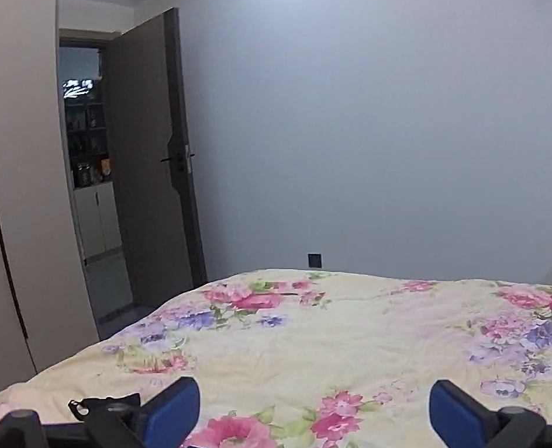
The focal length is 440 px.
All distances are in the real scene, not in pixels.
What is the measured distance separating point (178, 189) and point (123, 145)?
2.049 ft

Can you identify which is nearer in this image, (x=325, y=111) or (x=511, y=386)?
(x=511, y=386)

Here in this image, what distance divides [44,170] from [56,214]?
219 mm

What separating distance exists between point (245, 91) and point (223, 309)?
177.6cm

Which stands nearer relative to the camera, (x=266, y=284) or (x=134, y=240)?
(x=266, y=284)

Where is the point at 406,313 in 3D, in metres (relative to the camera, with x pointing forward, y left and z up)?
(0.993, -0.309, -0.211)

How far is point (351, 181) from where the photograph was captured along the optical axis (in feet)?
7.793

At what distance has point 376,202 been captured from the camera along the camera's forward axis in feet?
7.624

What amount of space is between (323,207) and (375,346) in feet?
5.445

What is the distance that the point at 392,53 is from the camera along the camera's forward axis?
2.139m

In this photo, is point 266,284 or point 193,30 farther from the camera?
point 193,30

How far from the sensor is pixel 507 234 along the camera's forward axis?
1995 mm

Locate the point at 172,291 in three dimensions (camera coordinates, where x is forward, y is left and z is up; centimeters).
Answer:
(287.0, 70.3, -43.9)

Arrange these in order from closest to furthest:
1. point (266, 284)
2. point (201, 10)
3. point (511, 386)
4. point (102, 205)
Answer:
1. point (511, 386)
2. point (266, 284)
3. point (201, 10)
4. point (102, 205)

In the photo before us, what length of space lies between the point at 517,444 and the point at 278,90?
8.452 ft

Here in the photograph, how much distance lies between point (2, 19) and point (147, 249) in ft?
6.027

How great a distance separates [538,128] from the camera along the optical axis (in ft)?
6.010

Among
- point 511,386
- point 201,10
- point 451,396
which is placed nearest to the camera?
point 451,396

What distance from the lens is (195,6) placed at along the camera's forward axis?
8.867ft

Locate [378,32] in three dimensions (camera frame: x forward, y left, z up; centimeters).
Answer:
(215.5, -52.1, 104.8)

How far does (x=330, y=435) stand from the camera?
0.598 meters

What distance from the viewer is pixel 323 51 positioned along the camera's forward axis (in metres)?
2.326

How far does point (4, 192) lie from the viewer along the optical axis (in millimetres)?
1643
